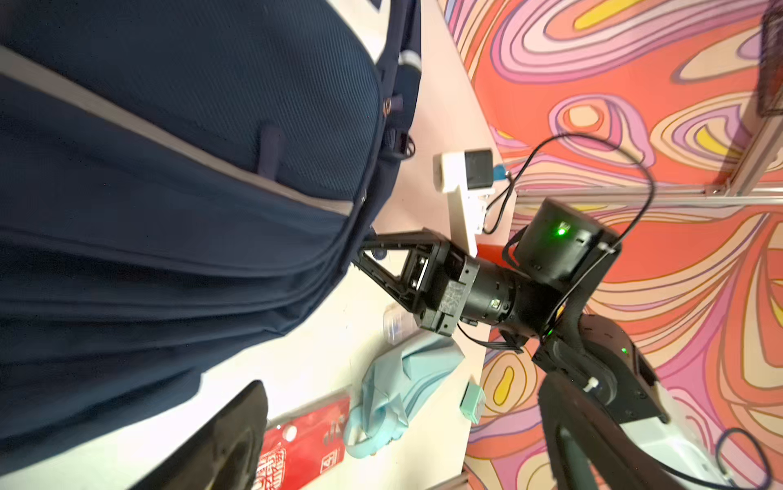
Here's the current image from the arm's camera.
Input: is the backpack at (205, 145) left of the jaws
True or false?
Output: true
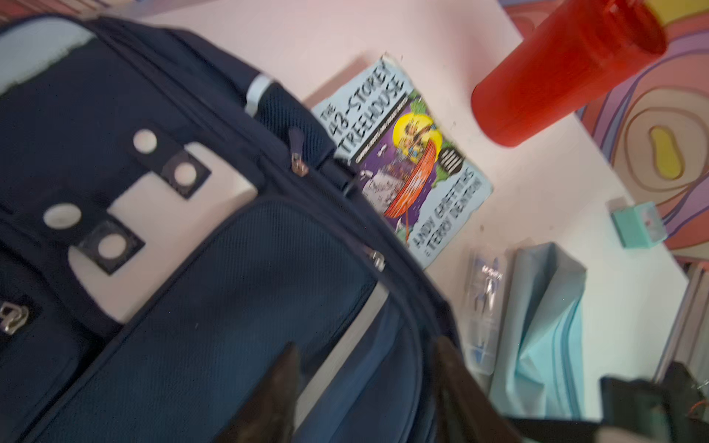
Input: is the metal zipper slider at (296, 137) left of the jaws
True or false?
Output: true
